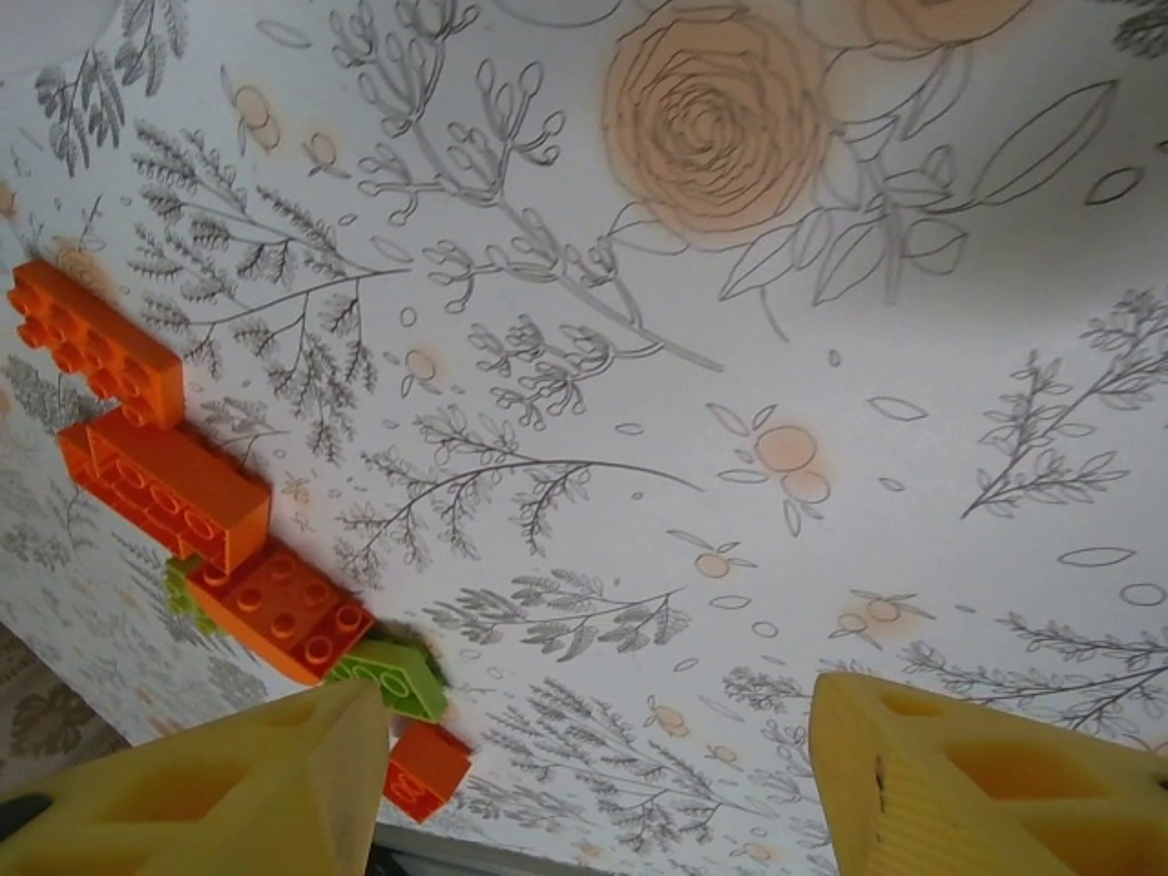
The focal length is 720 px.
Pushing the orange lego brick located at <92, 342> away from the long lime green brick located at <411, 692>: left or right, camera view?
left
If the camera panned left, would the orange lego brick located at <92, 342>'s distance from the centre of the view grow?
no
